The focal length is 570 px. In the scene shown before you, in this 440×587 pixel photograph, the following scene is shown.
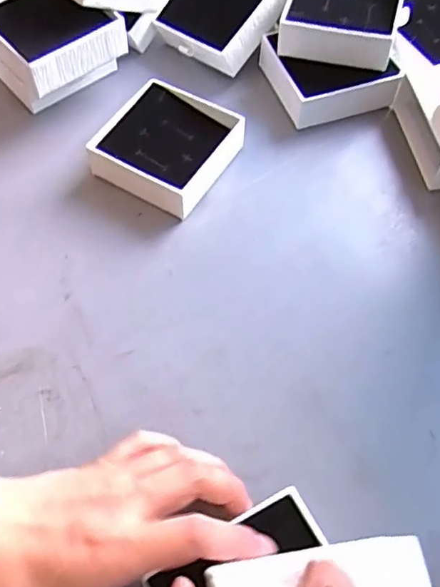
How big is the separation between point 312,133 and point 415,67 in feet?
0.32

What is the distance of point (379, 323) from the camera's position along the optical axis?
0.39 metres

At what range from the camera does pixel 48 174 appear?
1.467 ft

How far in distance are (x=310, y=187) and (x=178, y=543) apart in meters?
0.29

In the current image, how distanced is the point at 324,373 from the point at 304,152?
196 millimetres

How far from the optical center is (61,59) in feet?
1.41

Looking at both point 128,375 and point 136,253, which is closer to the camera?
point 128,375

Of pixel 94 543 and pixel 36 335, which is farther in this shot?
pixel 36 335

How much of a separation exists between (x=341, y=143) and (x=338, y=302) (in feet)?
0.50

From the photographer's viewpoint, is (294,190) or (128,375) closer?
(128,375)

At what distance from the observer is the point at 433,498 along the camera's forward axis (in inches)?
13.06

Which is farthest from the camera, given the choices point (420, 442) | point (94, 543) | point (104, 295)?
point (104, 295)

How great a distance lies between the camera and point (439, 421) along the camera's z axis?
0.35 metres

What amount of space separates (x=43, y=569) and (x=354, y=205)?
324 millimetres

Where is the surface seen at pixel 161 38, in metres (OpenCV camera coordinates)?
(-0.055, -0.240, 0.528)

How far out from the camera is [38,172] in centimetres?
45.0

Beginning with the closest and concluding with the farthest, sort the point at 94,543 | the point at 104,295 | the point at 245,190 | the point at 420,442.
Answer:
1. the point at 94,543
2. the point at 420,442
3. the point at 104,295
4. the point at 245,190

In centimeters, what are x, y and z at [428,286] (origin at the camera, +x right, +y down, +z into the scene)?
(14.5, -0.5, 40.2)

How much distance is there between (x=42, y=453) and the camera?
0.33m

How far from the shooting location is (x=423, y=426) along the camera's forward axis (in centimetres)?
35.3

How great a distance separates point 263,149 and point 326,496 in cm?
27.2

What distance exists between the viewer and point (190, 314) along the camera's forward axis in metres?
0.38

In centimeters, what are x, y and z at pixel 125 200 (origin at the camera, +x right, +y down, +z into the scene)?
(-7.3, -7.3, 43.6)
